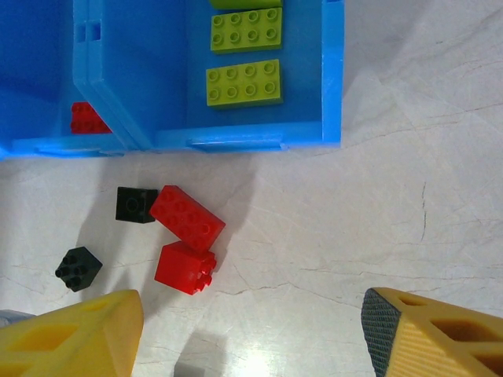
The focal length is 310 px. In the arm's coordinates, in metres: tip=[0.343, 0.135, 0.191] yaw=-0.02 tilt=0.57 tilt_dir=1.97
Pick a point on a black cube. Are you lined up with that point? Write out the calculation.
Black cube: at (135, 202)
Spot straight below the gripper: (303, 240)
Gap right in the image: about -0.152 m
Gap up in the image: about 0.035 m
Image right, in the arm's axes = (cos(yaw), sin(yaw)) = (cos(-0.02), sin(-0.02)) = (1.000, -0.020)
Image up, in the arm's axes = (-sin(yaw), cos(yaw)) = (0.020, 1.000)
Move = gap right * image right + gap up * image up = -0.152 * (1.000, -0.020) + 0.035 * (0.020, 1.000) = (-0.151, 0.038) m
New position = tip + move = (0.343, 0.135) + (-0.151, 0.038) = (0.192, 0.173) m
Length of the move = sqrt((-0.151)^2 + 0.038^2) = 0.156 m
Lined up (within 0.02 m)? 0.156 >= 0.02, so no
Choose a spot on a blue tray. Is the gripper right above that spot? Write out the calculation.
Blue tray: at (142, 54)
Spot straight below the gripper: (303, 240)
Gap right in the image: about -0.108 m
Gap up in the image: about 0.144 m
Image right, in the arm's axes = (cos(yaw), sin(yaw)) = (cos(-0.02), sin(-0.02)) = (1.000, -0.020)
Image up, in the arm's axes = (-sin(yaw), cos(yaw)) = (0.020, 1.000)
Move = gap right * image right + gap up * image up = -0.108 * (1.000, -0.020) + 0.144 * (0.020, 1.000) = (-0.105, 0.146) m
New position = tip + move = (0.343, 0.135) + (-0.105, 0.146) = (0.238, 0.281) m
Length of the move = sqrt((-0.105)^2 + 0.146^2) = 0.180 m
Lined up (within 0.02 m)? 0.180 >= 0.02, so no
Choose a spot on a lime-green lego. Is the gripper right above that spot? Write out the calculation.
Lime-green lego: at (252, 84)
Spot straight below the gripper: (303, 240)
Gap right in the image: about -0.037 m
Gap up in the image: about 0.131 m
Image right, in the arm's axes = (cos(yaw), sin(yaw)) = (cos(-0.02), sin(-0.02)) = (1.000, -0.020)
Image up, in the arm's axes = (-sin(yaw), cos(yaw)) = (0.020, 1.000)
Move = gap right * image right + gap up * image up = -0.037 * (1.000, -0.020) + 0.131 * (0.020, 1.000) = (-0.034, 0.132) m
New position = tip + move = (0.343, 0.135) + (-0.034, 0.132) = (0.309, 0.267) m
Length of the move = sqrt((-0.034)^2 + 0.132^2) = 0.136 m
Lined up (within 0.02 m)? 0.136 >= 0.02, so no
